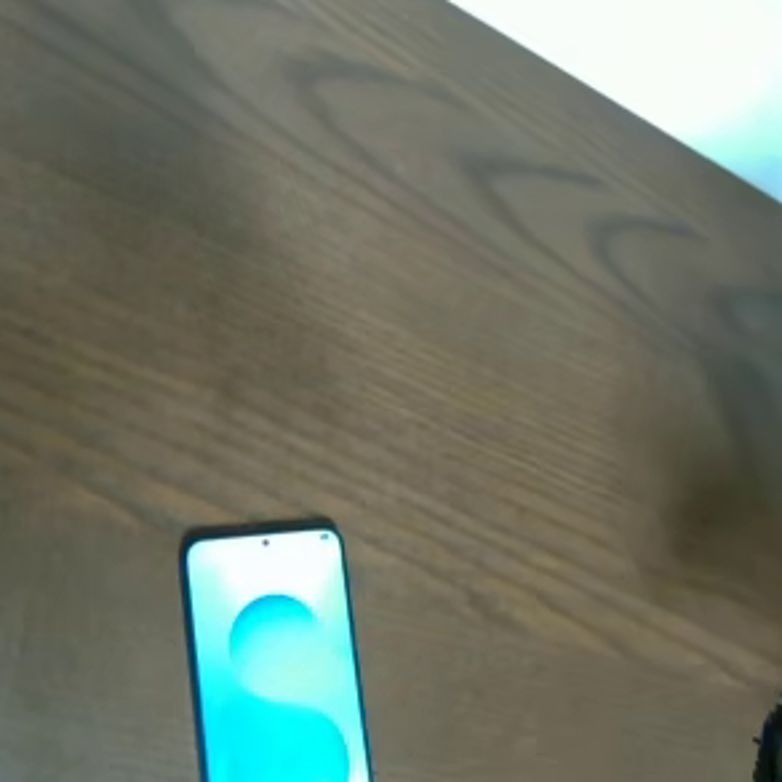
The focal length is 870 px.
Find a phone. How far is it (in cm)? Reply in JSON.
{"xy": [273, 660], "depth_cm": 37.3}
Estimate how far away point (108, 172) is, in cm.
39.1
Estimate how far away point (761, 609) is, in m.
0.532
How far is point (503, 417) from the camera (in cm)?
46.7
